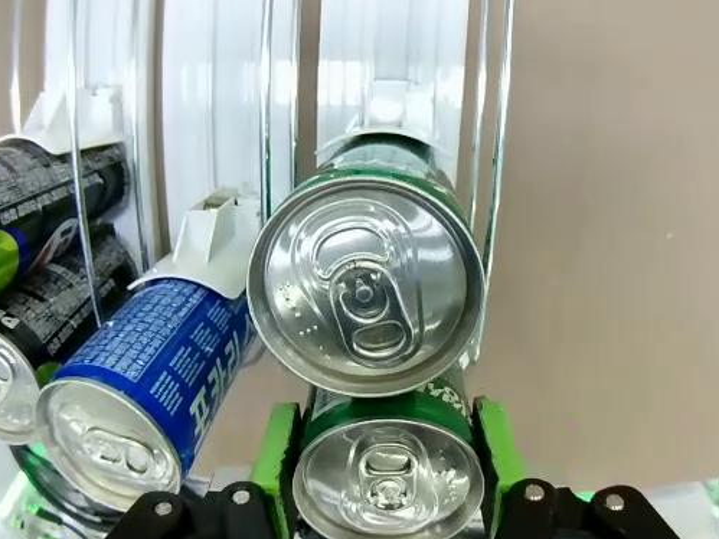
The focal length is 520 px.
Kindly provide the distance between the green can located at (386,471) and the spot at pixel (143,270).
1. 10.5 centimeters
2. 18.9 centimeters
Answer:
2.
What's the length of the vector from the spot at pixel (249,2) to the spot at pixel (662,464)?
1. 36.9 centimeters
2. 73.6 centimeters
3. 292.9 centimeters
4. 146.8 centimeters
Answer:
1.
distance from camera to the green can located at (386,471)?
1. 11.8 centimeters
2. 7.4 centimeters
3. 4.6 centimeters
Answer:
1.
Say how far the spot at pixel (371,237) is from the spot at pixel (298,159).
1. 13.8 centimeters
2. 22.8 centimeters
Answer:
1.
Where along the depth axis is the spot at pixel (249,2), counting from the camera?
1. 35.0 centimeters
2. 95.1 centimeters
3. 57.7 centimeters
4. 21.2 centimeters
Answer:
4.
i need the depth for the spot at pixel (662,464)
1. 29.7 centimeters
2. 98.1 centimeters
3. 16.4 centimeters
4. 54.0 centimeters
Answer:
1.
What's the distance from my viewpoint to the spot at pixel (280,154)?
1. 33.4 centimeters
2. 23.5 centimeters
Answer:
2.
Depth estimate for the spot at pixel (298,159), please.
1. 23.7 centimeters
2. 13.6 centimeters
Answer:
1.
